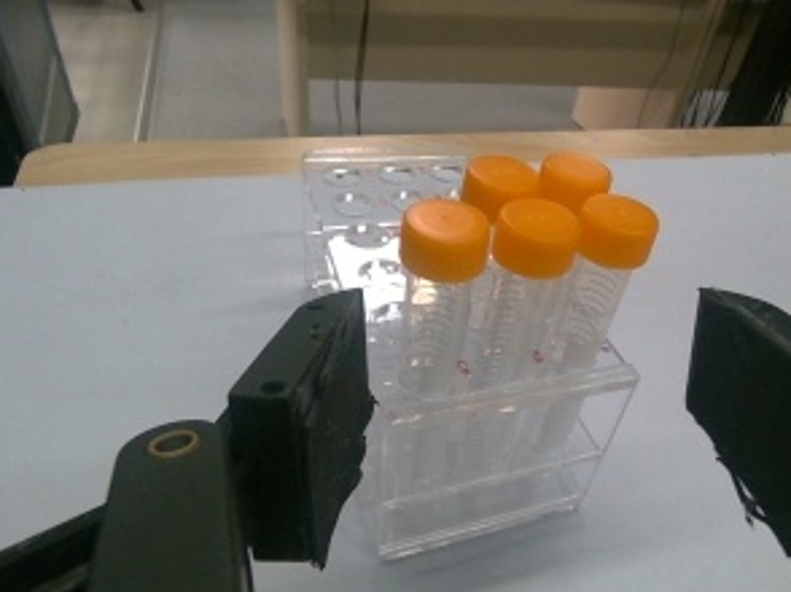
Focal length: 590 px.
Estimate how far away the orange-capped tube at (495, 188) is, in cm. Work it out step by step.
Real size ≈ 1.9 cm
Opposite edges: (464, 188), (536, 188)
Apparent size = 536 - 464 = 72 px
Distance = focal length * real size / apparent size = 590 * 1.9 / 72 = 15.6 cm
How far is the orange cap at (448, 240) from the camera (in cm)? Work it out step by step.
Real size ≈ 2.0 cm
Opposite edges: (401, 235), (486, 245)
Apparent size = sqrt((486 - 401)^2 + (245 - 235)^2) = 86 px
Distance = focal length * real size / apparent size = 590 * 2.0 / 86 = 13.7 cm
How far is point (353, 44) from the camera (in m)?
1.421
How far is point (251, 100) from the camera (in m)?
2.120
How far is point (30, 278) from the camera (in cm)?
27.9
